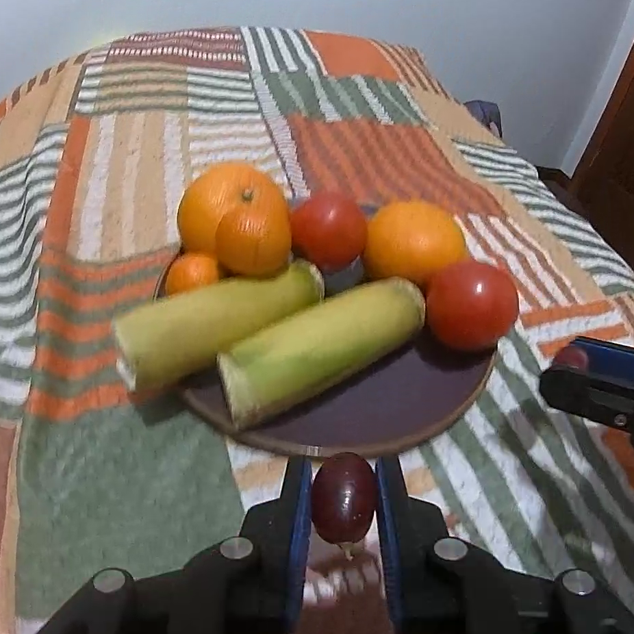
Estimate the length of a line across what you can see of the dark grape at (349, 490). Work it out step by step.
Physical size ≈ 2.6 cm
Opposite edges: (321, 538), (367, 461)
Apparent size = sqrt((367 - 321)^2 + (538 - 461)^2) = 90 px
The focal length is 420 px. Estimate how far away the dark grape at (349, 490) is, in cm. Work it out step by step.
Depth = focal length * physical size / apparent size = 420 * 2.6 / 90 = 12.1 cm
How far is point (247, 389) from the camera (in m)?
0.160
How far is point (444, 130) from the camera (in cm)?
46.3
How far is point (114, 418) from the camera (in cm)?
18.0
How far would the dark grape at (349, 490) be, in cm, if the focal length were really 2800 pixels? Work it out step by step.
Depth = focal length * physical size / apparent size = 2800 * 2.6 / 90 = 80.9 cm
